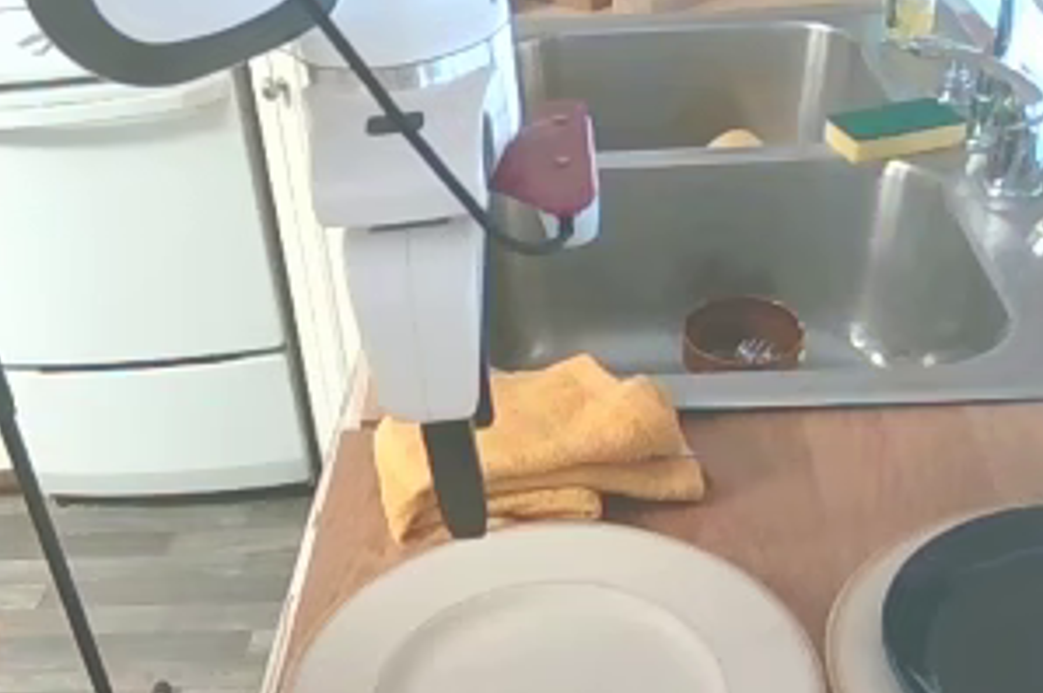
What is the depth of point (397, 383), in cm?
51.0
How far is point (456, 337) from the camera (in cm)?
49.9
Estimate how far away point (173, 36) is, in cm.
46.4
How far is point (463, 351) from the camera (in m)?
0.502
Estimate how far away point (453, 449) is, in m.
0.578
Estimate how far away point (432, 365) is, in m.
0.505
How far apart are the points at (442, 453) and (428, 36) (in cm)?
17.6
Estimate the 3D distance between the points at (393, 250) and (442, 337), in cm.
3.7
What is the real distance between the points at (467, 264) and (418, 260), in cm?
1.8
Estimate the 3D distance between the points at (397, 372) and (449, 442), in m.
0.076
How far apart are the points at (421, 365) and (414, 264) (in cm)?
3.9
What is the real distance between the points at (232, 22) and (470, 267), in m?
0.119
